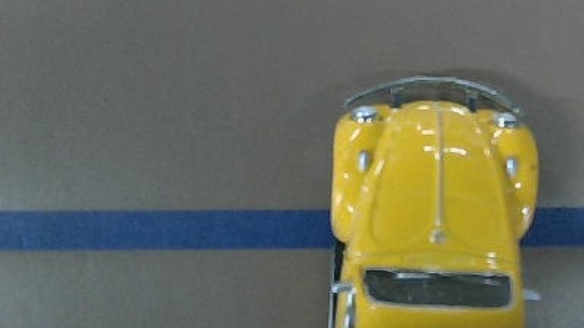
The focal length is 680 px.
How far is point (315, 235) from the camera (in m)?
0.181
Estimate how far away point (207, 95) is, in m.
0.181
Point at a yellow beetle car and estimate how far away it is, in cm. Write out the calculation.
Position in the image: (436, 166)
Endpoints: (333, 288), (523, 291)
Size in the image = sqrt((523 - 333)**2 + (291 - 288)**2) = 190 px
Real size ~ 4.0 cm
Distance from the camera = focal length * real size / size in the image = 680 * 4.0 / 190 = 14.3 cm
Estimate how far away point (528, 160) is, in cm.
15.9
